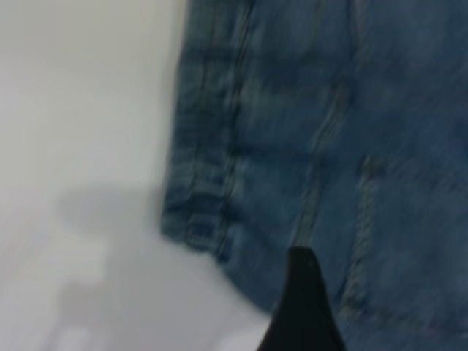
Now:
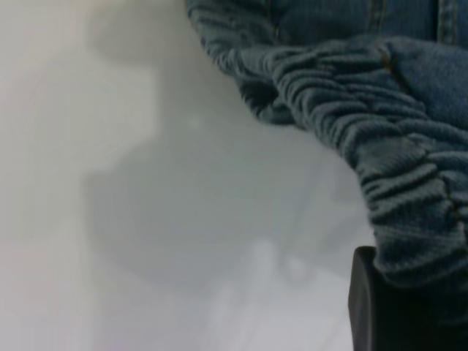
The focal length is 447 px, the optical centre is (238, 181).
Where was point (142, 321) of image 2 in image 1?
[120, 195]
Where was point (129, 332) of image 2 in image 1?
[108, 203]
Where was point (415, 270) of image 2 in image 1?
on the gripper
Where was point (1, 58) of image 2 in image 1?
out of view
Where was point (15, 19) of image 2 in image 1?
out of view
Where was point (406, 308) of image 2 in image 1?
on the gripper
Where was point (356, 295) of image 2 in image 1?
on the gripper
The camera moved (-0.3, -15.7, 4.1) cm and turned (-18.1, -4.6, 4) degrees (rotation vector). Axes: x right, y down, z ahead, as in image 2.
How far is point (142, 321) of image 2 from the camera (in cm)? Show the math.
In image 1: (120, 195)
Lens distortion: small
Corrected for the turn = (120, 195) rotated by (18.1, 4.6, -4) degrees = (150, 59)
Parallax in y = 59 - 321 = -262 px
Pixels from centre = 59 - 181 = -122 px
Depth = (focal length * move down - pixels from centre * move ahead) / parallax = (447 * (-15.7) - (-122) * 4.1) / (-262) = (-7017.9 - (-500.2)) / (-262) = -6517.7 / (-262) = 24.9 cm
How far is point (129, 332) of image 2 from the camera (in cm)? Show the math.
In image 1: (108, 203)
Lens distortion: small
Corrected for the turn = (108, 203) rotated by (18.1, 4.6, -4) degrees = (140, 68)
Parallax in y = 68 - 332 = -264 px
Pixels from centre = 68 - 181 = -113 px
Depth = (focal length * move down - pixels from centre * move ahead) / parallax = (447 * (-15.7) - (-113) * 4.1) / (-264) = (-7017.9 - (-463.3)) / (-264) = -6554.6 / (-264) = 24.8 cm
